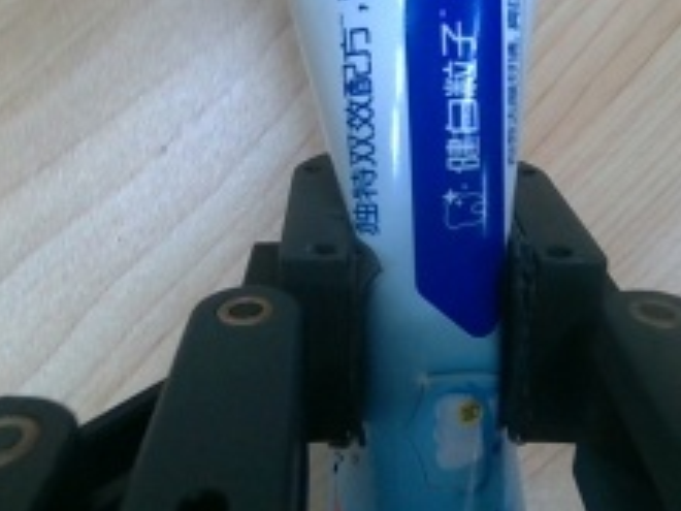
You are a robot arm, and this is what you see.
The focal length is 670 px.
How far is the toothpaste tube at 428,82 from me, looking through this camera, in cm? ~7.6 cm
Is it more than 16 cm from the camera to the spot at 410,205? nope
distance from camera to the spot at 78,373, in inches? ~5.6 in
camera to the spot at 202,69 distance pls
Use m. ~0.144 m
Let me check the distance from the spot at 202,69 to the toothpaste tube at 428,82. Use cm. ~8.1 cm
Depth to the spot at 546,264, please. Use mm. ~76 mm
